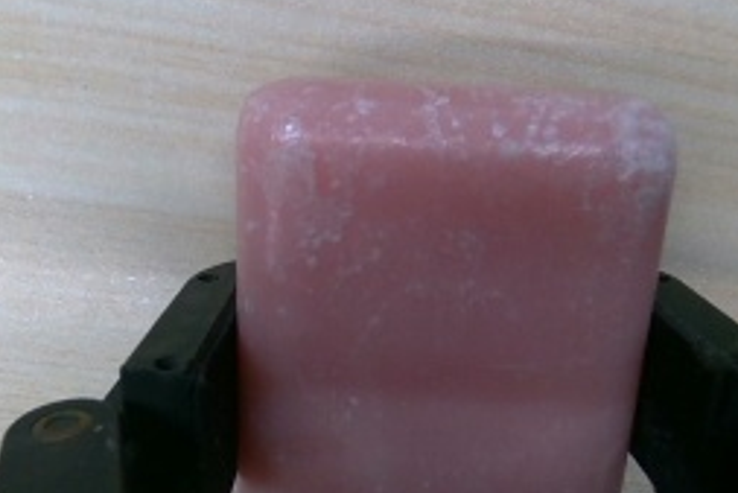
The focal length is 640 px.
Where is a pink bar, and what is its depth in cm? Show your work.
Location: (453, 208)
Edges: (243, 347), (640, 347)
Span in pixels = 640 - 243 = 397 px
Real span: about 4.8 cm
Distance = focal length * real span / span in pixels = 640 * 4.8 / 397 = 7.7 cm
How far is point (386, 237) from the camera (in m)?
0.072
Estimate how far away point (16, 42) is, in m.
0.097
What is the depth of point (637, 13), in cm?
9.4
